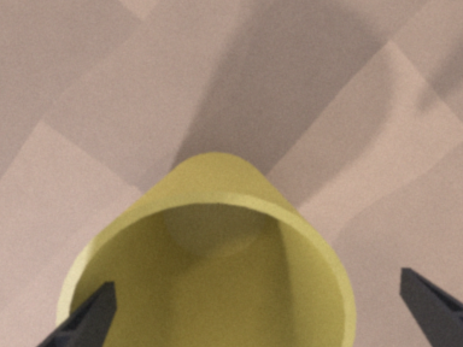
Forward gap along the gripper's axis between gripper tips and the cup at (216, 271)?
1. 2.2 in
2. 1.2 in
1. 2.2 in
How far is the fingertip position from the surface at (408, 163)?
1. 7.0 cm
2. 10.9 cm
2. 10.9 cm
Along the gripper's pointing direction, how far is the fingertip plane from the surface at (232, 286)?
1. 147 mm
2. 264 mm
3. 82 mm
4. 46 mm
4. 46 mm
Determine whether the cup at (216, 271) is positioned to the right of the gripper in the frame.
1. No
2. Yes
1. No
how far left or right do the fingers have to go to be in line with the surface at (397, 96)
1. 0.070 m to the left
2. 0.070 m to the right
2. 0.070 m to the right
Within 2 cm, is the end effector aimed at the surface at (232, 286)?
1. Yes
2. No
2. No
